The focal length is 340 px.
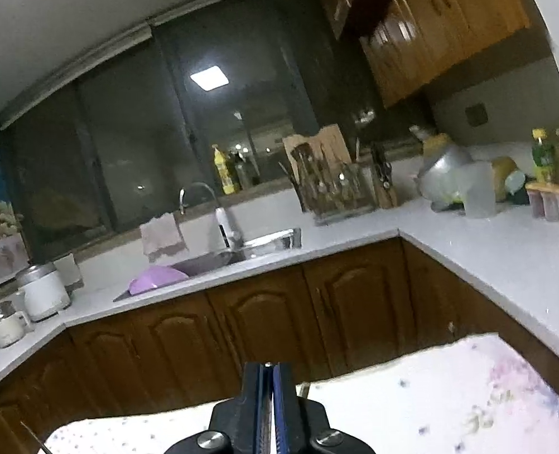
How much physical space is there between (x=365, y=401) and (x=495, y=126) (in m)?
1.254

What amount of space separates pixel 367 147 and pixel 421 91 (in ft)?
1.164

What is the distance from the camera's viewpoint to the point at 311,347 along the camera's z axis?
122.0 centimetres

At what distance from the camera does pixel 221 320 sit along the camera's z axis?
1222 mm

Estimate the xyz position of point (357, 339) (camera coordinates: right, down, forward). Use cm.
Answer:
(29.5, 41.0, 120.4)

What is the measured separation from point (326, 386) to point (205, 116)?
1699 millimetres

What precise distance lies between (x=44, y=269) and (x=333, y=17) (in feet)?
6.459

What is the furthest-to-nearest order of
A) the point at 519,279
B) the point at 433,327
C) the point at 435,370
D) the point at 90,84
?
the point at 90,84
the point at 433,327
the point at 519,279
the point at 435,370

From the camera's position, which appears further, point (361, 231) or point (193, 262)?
point (193, 262)

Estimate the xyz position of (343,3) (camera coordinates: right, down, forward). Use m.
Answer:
(0.290, -1.004, 1.273)

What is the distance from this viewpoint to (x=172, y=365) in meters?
1.261

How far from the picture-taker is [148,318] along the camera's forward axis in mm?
1235

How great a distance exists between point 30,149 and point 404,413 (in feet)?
8.422

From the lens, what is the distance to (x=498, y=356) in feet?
1.254

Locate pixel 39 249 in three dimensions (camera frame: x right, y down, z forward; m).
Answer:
(-1.662, 0.090, 1.973)

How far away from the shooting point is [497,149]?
1.179 metres

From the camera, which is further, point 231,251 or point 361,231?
point 231,251

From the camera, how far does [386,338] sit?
1198 millimetres

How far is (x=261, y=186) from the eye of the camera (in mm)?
1689

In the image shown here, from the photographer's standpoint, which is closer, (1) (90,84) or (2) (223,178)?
(2) (223,178)

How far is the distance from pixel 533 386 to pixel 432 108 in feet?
5.704

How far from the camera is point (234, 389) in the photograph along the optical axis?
1267mm

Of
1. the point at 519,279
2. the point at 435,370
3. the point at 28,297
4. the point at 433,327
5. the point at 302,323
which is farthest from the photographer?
the point at 28,297
